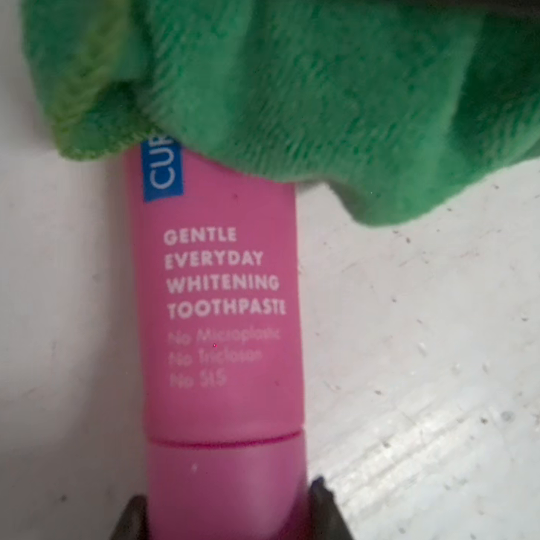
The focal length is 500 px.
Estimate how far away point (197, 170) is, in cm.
8.5
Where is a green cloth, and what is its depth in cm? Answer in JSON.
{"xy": [389, 100], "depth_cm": 6.4}
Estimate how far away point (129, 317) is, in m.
0.104
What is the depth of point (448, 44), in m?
0.061
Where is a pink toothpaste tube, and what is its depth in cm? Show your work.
Location: (216, 221)
Opposite edges: (144, 374), (302, 365)
Apparent size = sqrt((302 - 144)**2 + (374 - 365)**2) = 158 px
Actual size ~ 2.8 cm
Depth = focal length * actual size / apparent size = 500 * 2.8 / 158 = 8.9 cm
